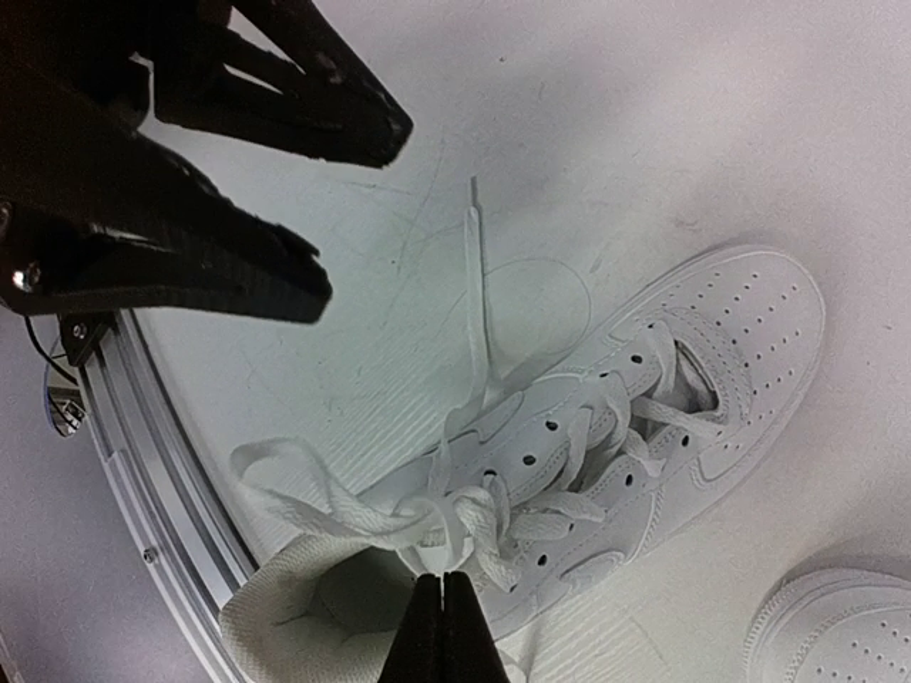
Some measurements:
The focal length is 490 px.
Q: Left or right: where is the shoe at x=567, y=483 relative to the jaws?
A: right
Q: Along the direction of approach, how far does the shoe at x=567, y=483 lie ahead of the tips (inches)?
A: 1.8
